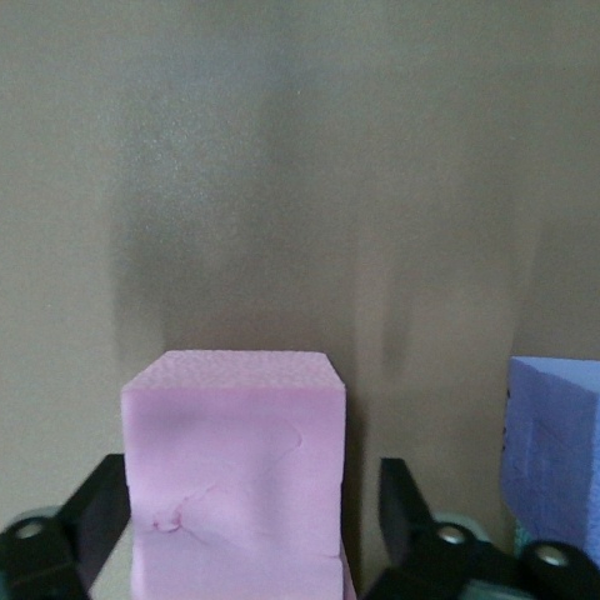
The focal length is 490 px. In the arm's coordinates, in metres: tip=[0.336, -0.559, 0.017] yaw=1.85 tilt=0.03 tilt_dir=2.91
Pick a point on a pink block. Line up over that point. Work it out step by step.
Pink block: pixel (234, 434)
Spot straight below the gripper: (256, 488)
Error right in the picture ≈ -0.002 m
Error up in the picture ≈ 0.033 m
Picture right, in the arm's axes = (cos(yaw), sin(yaw)) = (cos(1.85), sin(1.85)) = (-0.276, 0.961)
Picture up, in the arm's axes = (-sin(yaw), cos(yaw)) = (-0.961, -0.276)
Move = error right × picture right + error up × picture up = -0.002 × (-0.276, 0.961) + 0.033 × (-0.961, -0.276) = (-0.031, -0.011) m
Goal = tip + move = (0.336, -0.559) + (-0.031, -0.011) = (0.305, -0.570) m
Distance to move = √((-0.031)² + (-0.011)²) = 0.033 m
Lined up already (within 0.02 m)? 0.033 ≥ 0.02, so no
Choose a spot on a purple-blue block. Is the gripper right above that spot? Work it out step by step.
Purple-blue block: pixel (591, 456)
Spot straight below the gripper: (256, 488)
Error right in the picture ≈ 0.096 m
Error up in the picture ≈ 0.019 m
Picture right, in the arm's axes = (cos(yaw), sin(yaw)) = (cos(1.85), sin(1.85)) = (-0.276, 0.961)
Picture up, in the arm's axes = (-sin(yaw), cos(yaw)) = (-0.961, -0.276)
Move = error right × picture right + error up × picture up = 0.096 × (-0.276, 0.961) + 0.019 × (-0.961, -0.276) = (-0.045, 0.087) m
Goal = tip + move = (0.336, -0.559) + (-0.045, 0.087) = (0.291, -0.472) m
Distance to move = √((-0.045)² + 0.087²) = 0.098 m
Lined up (within 0.02 m)? 0.098 ≥ 0.02, so no
